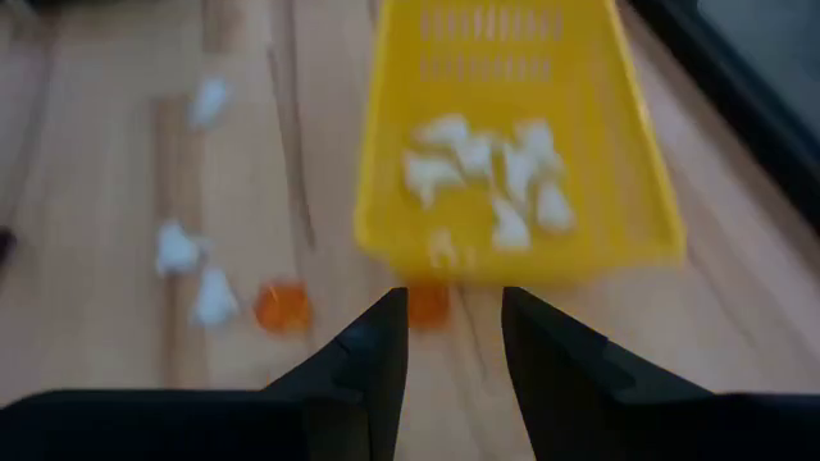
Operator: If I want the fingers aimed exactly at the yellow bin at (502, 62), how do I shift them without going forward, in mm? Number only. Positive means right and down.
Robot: +39, -63
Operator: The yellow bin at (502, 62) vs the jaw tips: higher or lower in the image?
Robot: higher
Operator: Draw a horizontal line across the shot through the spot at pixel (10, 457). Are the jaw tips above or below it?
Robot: above
